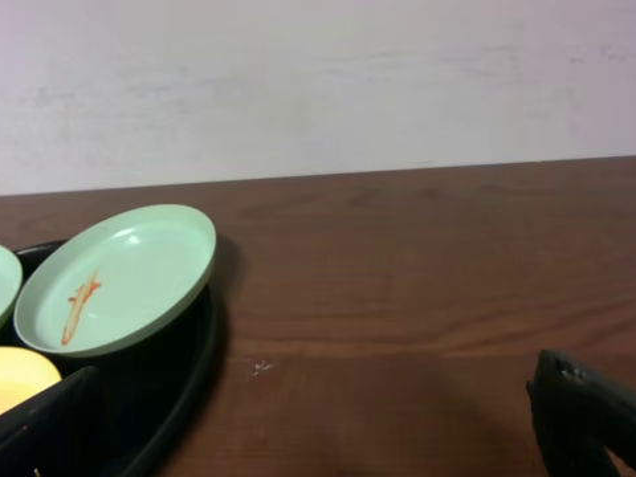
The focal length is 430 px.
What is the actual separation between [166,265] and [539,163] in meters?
0.505

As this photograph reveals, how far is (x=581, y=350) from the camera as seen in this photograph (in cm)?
31.3

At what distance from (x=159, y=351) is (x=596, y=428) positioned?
1.047ft

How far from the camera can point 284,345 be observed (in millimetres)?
339

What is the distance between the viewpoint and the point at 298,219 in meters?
0.514

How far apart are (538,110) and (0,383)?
0.650 meters

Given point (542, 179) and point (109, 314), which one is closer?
point (109, 314)

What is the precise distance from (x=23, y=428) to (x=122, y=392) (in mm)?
265

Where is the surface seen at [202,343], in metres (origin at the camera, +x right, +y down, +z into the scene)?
(-0.091, 0.083, 0.335)

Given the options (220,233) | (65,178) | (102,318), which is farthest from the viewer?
(65,178)

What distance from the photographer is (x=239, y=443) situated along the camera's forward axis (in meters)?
0.269

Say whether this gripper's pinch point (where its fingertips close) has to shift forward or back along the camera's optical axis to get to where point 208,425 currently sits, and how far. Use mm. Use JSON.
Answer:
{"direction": "forward", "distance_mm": 186}

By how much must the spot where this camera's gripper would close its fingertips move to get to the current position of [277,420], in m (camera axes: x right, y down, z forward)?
(-0.024, 0.085, 0.186)

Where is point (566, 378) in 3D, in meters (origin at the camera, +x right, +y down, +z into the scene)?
(0.048, 0.027, 0.084)

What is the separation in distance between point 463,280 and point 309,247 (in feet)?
0.520

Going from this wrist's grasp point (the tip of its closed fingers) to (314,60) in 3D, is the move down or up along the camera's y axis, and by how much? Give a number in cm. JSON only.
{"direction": "up", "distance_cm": 26.1}

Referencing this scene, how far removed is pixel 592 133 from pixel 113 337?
0.628 m

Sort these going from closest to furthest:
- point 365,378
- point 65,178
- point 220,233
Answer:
point 365,378 < point 220,233 < point 65,178

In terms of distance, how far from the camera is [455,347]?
323 mm

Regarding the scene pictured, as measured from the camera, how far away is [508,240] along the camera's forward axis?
0.441 metres

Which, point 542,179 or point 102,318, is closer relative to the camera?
point 102,318

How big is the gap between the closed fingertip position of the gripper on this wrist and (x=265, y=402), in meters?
0.216

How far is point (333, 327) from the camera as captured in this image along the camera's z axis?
13.81 inches

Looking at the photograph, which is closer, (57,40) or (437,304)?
(437,304)

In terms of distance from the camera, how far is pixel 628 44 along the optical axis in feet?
1.733

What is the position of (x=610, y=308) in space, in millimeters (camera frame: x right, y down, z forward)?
(234, 56, 348)

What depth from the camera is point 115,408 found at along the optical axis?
0.293 metres
